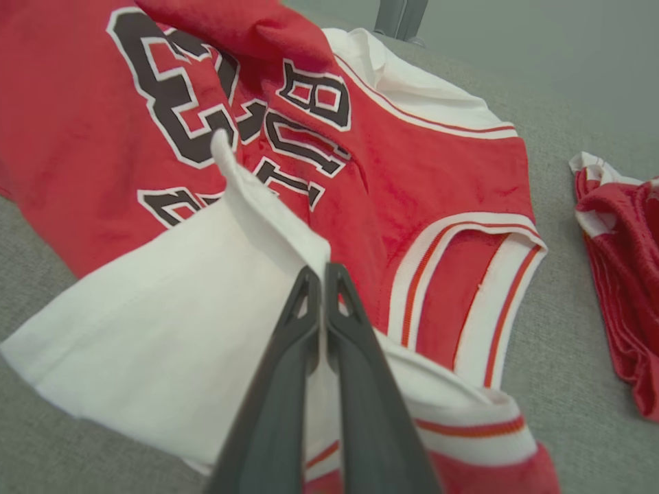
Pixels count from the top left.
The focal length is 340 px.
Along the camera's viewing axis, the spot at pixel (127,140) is 140 millimetres out.
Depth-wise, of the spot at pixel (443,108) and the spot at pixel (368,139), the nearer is the spot at pixel (368,139).
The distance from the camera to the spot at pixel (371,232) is 160 millimetres.
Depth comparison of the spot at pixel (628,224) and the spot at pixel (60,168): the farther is the spot at pixel (628,224).
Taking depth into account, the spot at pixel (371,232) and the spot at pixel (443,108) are 141 millimetres apart.
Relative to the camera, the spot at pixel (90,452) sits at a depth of 124 millimetres.
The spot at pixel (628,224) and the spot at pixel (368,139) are 143 millimetres apart.
